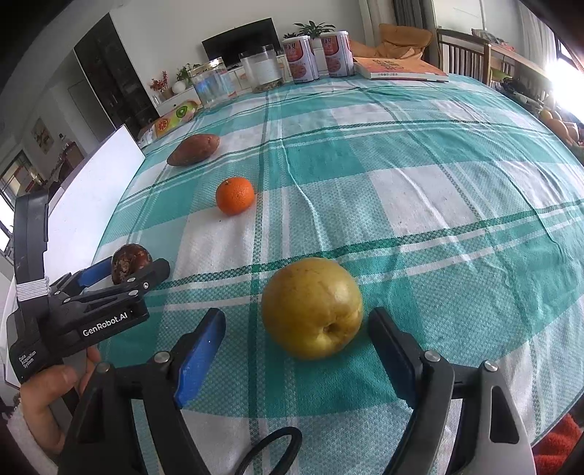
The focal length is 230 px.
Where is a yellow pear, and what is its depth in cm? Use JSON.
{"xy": [312, 308], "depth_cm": 8.5}
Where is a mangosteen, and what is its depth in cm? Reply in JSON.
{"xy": [129, 261], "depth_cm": 16.2}
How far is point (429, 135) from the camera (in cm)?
20.4
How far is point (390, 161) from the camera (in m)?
0.19
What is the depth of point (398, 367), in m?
0.07
